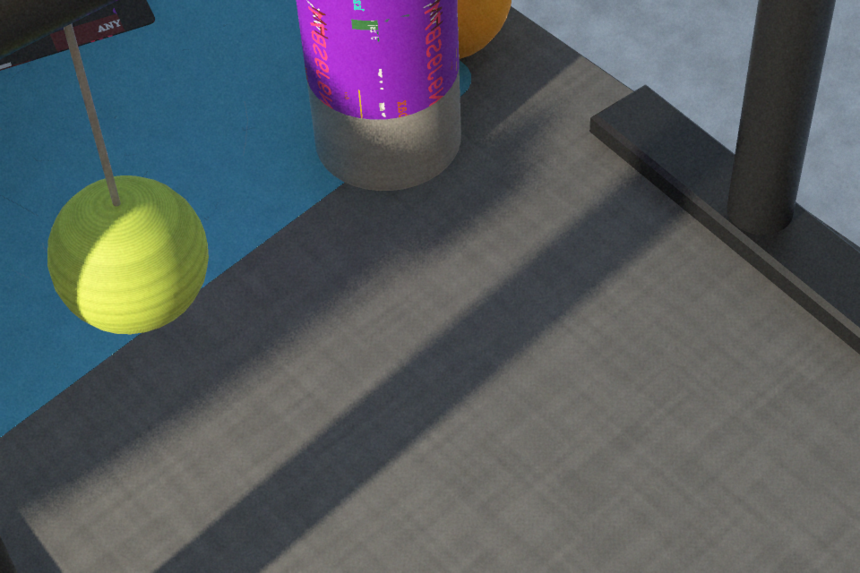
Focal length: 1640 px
The distance from the camera to point (640, 94) comes out to 66.6 cm.
The estimated depth of the ball @ (127, 255) from the camera is 39.3 cm.
Looking through the camera, point (396, 543) is about 55.2 cm away.
The camera sees point (653, 20) at a depth of 207.2 cm.
Looking at point (802, 274) and point (95, 137), the one further back is point (802, 274).
Point (58, 221) lies at roughly 40.2 cm from the camera.
